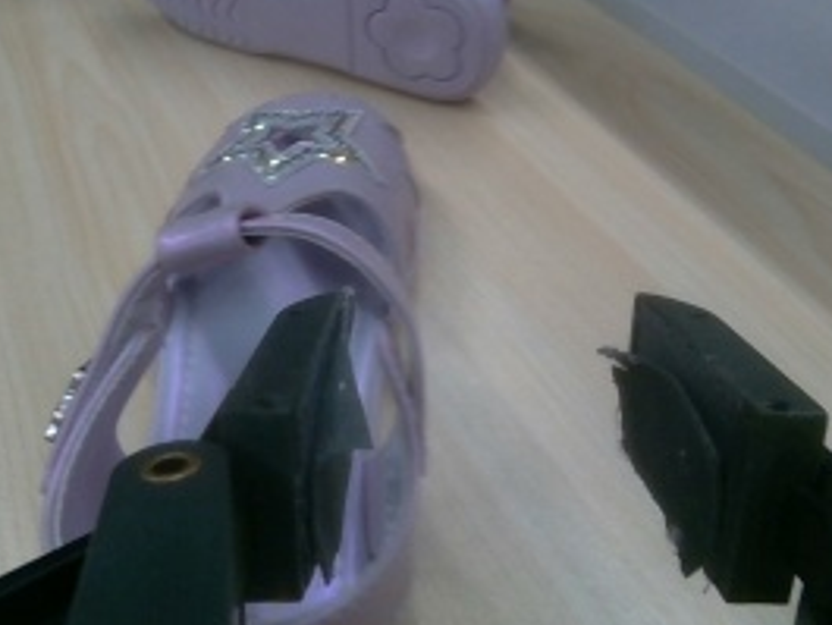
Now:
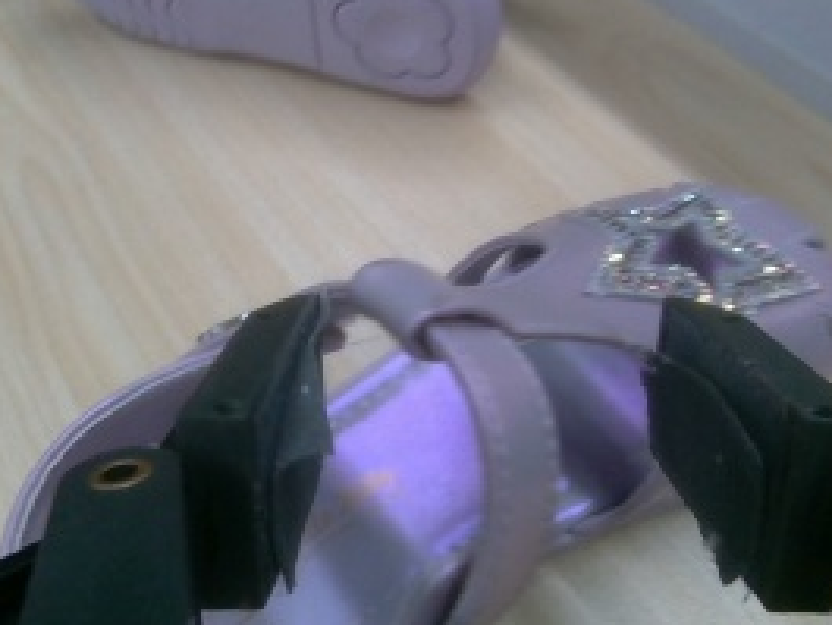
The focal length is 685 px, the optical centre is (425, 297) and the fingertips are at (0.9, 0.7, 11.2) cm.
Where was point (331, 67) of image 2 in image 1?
[361, 69]
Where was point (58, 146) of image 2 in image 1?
[126, 117]
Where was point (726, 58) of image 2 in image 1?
[707, 85]
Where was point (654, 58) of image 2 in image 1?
[642, 81]
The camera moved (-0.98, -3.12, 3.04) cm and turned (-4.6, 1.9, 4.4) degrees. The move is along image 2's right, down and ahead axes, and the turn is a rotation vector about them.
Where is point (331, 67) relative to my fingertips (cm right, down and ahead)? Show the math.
Same point in image 1: (361, 69)
Lens distortion: small
Corrected for the turn = (361, 69) rotated by (4.6, -1.9, -4.4) degrees = (316, 12)
Parallax in y = 12 - 67 = -55 px
Pixels from centre = 12 - 297 = -285 px
Depth = (focal length × move down - pixels from centre × move ahead) / parallax = (685 × (-3.12) - (-285) × 3.04) / (-55) = (-2137.2 - (-866.4)) / (-55) = -1270.8 / (-55) = 23.1 cm
Right of the camera = (x - centre x) × depth / focal length = (331 - 425) × 23.1 / 685 = -3.2 cm
Down from the camera = (y - centre y) × depth / focal length = (67 - 297) × 23.1 / 685 = -7.8 cm
From the fingertips = (right, down, depth) - fingertips = (-3.2, -7.8, 23.1) - (0.9, 0.7, 11.2) = (-4.1, -8.5, 11.9) cm
Would closing now pinch that exact spot? no
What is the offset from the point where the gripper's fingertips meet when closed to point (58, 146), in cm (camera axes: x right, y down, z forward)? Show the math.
Same point in image 1: (126, 117)
Lens distortion: small
Corrected for the turn = (126, 117) rotated by (4.6, -1.9, -4.4) degrees = (75, 79)
Parallax in y = 79 - 146 = -67 px
Pixels from centre = 79 - 297 = -218 px
Depth = (focal length × move down - pixels from centre × move ahead) / parallax = (685 × (-3.12) - (-218) × 3.04) / (-67) = (-2137.2 - (-662.72)) / (-67) = -1474.48 / (-67) = 22.0 cm
Right of the camera ≈ -11.9 cm
Down from the camera ≈ -4.9 cm
From the fingertips = (right, down, depth) - fingertips = (-11.9, -4.9, 22.0) - (0.9, 0.7, 11.2) = (-12.8, -5.6, 10.8) cm
Would closing now pinch that exact spot? no
